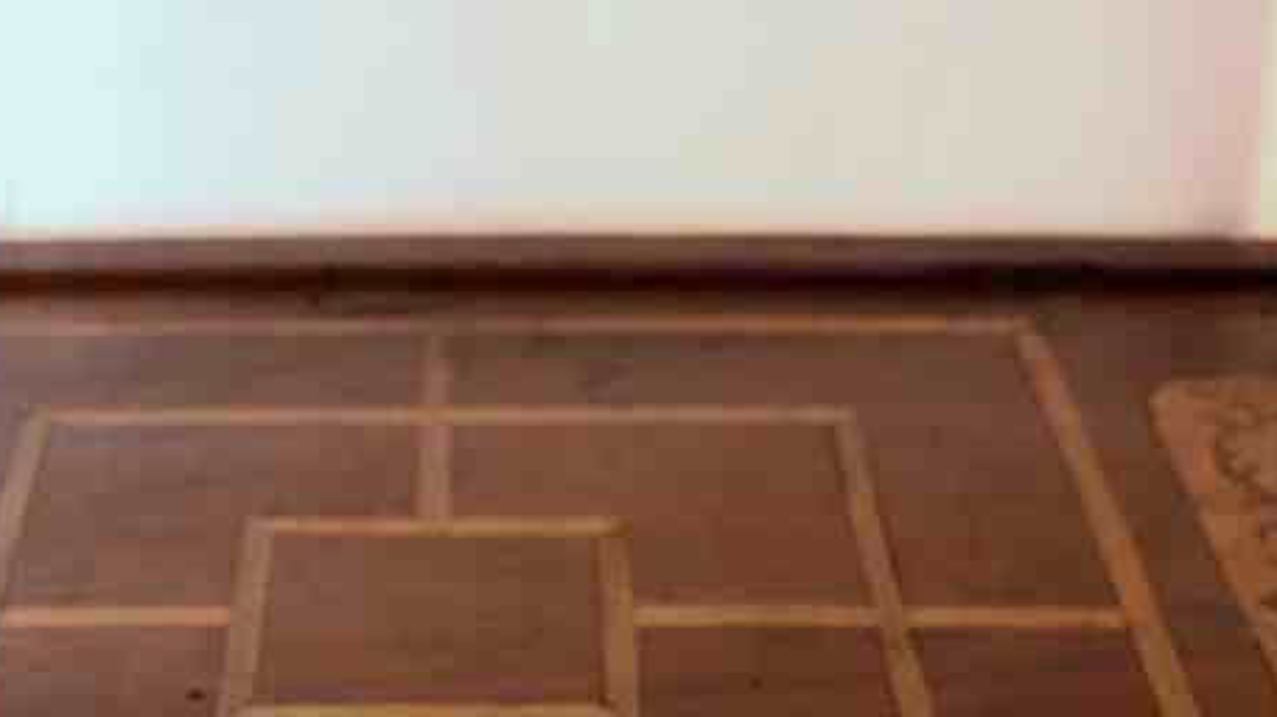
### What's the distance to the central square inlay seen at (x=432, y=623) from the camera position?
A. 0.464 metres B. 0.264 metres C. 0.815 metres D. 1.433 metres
C

